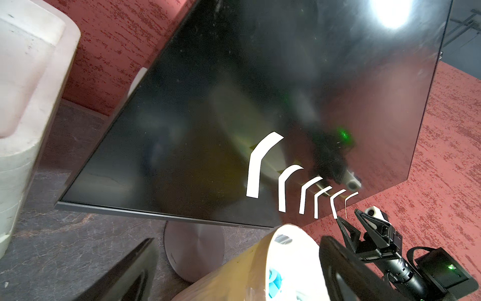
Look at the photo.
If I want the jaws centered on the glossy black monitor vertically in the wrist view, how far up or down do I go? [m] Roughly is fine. 0.07 m up
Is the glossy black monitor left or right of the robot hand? right
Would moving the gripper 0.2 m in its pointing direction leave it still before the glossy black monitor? no
